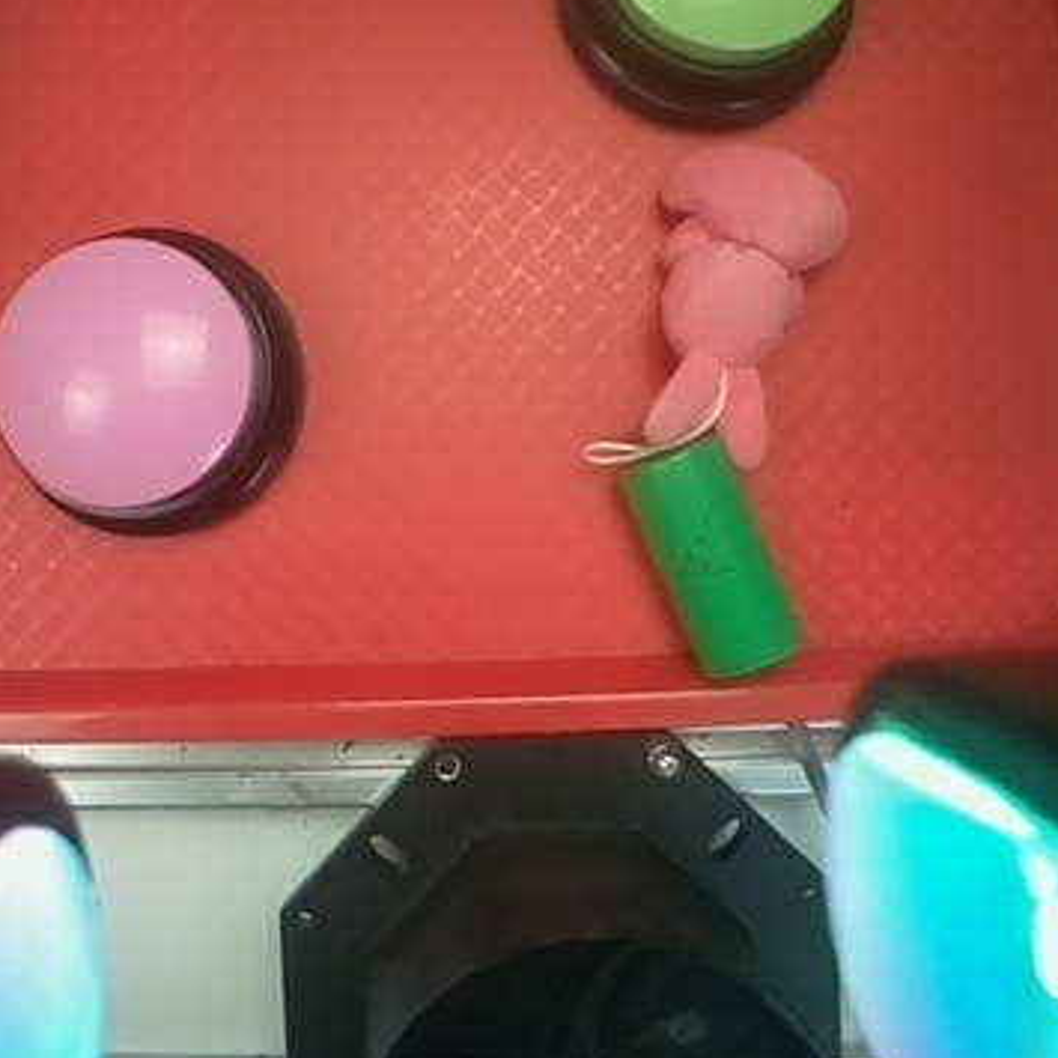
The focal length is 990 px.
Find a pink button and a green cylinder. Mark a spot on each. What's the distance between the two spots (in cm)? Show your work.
Pink button: pixel (138, 371), depth ≈ 25.2 cm
Green cylinder: pixel (716, 558), depth ≈ 25.7 cm
Offset in the image plane ≈ 15.8 cm
Depth offset = 25.7 − 25.2 = 0.5 cm
Straight-line distance = √(offset in the image plane² + depth offset²) = √(15.8² + 0.5²) = 15.8 cm
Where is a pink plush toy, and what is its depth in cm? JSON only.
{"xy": [731, 275], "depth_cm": 25.4}
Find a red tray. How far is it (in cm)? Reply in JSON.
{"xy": [168, 7], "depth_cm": 28.9}
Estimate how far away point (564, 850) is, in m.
0.25
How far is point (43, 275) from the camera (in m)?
0.25
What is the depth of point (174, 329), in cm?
25.2
